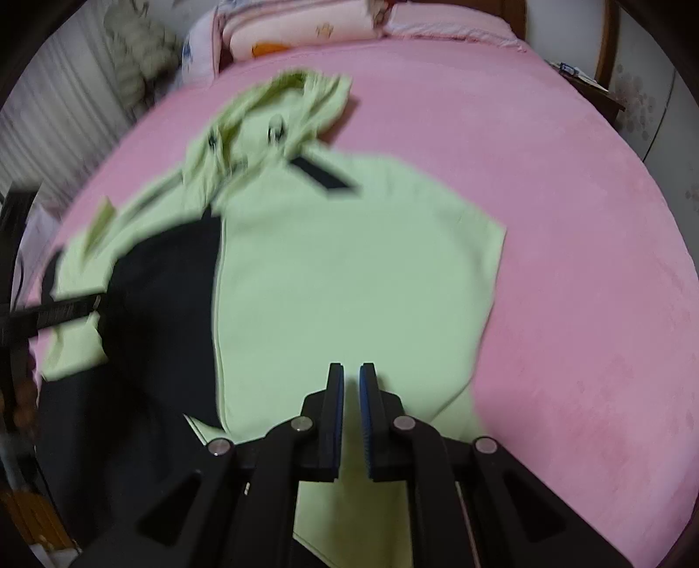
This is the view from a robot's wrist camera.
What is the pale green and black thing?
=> It is a jacket with a hood.
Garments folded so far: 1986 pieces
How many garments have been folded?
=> 1986 pieces
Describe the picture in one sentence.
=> A pale green and black jacket lies spread on a pink-covered bed, with dark gripper jaws in front of it and pillows at the far end.
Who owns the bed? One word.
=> Unknown
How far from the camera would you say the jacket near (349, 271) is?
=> 19.2 cm
